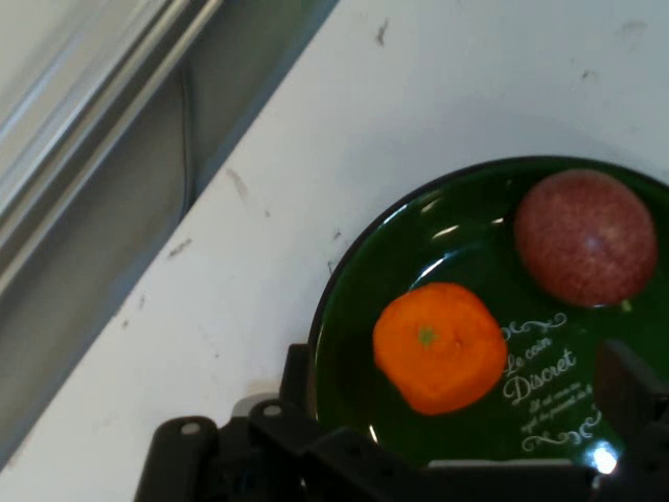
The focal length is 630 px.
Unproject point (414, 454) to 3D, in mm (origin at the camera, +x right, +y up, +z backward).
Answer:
(40, -103, -321)

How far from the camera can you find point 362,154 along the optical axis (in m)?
0.381

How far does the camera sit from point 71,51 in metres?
0.471

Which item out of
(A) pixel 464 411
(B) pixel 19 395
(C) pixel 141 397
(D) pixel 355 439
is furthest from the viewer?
(B) pixel 19 395

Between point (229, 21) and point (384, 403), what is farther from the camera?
point (229, 21)

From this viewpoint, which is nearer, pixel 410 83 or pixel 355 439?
pixel 355 439

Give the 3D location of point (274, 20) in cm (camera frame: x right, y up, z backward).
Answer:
(-5.8, 22.1, -61.1)

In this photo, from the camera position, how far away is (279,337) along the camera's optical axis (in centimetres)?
35.9

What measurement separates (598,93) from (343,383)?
0.707 feet

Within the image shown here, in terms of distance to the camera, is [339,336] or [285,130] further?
[285,130]

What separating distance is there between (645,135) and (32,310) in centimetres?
49.8

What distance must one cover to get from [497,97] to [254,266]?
17.4cm

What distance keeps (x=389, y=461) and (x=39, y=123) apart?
0.431 meters

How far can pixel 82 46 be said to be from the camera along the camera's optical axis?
47.1cm

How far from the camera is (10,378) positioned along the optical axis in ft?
1.845

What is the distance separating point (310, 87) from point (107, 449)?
0.249 m

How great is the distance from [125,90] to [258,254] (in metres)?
0.192

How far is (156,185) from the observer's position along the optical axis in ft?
2.199

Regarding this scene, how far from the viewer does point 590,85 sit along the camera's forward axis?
1.187ft

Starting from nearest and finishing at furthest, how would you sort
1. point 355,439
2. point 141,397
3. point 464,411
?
point 355,439 → point 464,411 → point 141,397

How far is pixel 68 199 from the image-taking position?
47.7 centimetres

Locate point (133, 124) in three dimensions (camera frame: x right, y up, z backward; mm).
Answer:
(-159, 99, -502)

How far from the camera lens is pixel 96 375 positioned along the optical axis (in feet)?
1.239
